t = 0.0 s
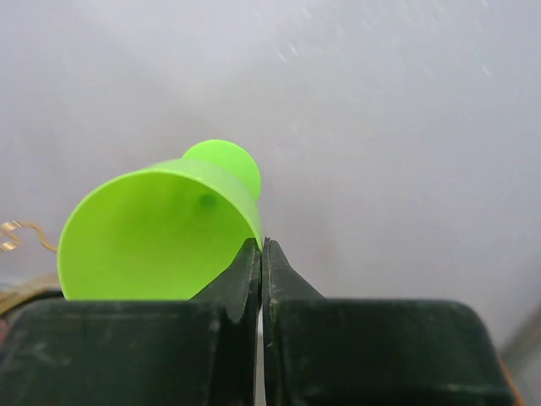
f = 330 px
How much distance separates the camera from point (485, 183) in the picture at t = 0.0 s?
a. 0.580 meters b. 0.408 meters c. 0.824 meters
b. 0.408 meters
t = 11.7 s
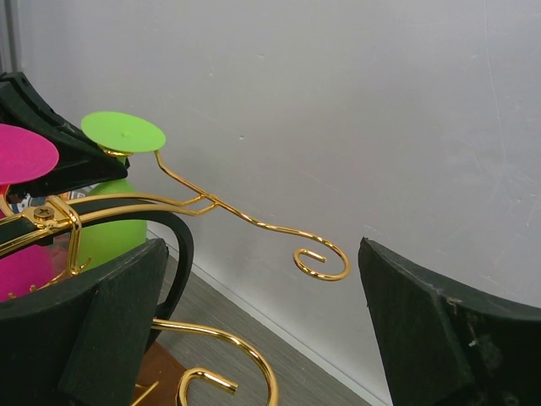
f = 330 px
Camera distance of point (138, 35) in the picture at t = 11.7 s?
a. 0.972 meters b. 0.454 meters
b. 0.454 meters
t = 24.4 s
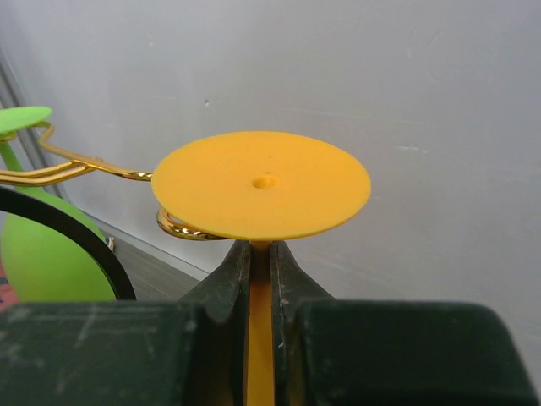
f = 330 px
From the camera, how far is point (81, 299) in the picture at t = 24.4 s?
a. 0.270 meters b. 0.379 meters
a. 0.270 meters
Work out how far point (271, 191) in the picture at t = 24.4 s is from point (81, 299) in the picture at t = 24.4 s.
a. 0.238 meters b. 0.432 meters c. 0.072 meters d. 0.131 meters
a. 0.238 meters
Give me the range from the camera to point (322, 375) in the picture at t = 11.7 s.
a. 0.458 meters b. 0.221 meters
a. 0.458 meters
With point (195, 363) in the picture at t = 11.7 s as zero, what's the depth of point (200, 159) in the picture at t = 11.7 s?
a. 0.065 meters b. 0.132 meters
a. 0.065 meters
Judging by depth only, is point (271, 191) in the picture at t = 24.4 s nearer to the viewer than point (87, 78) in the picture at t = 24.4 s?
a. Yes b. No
a. Yes
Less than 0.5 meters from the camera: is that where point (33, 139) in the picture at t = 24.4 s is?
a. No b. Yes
a. No
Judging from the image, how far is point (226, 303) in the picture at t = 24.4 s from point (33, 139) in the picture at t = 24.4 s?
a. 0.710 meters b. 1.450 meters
a. 0.710 meters
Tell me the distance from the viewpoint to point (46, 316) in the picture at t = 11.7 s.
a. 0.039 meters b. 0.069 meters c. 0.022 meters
b. 0.069 meters
